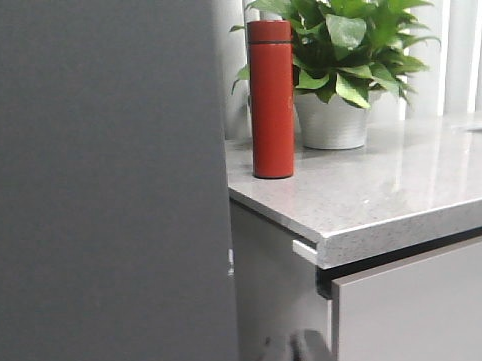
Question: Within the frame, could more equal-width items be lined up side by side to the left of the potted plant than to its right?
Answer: yes

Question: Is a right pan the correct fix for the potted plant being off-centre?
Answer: yes

